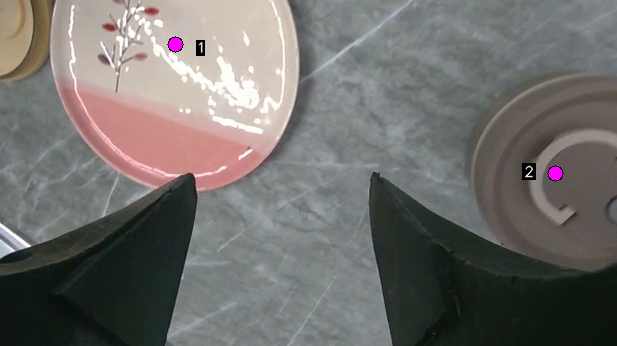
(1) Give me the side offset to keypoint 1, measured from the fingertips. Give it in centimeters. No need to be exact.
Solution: Left: 9 centimeters.
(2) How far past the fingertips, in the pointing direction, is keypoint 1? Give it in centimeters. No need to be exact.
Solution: 17 centimeters.
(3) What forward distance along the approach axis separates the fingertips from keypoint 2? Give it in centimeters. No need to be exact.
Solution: 4 centimeters.
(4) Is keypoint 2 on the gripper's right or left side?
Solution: Right.
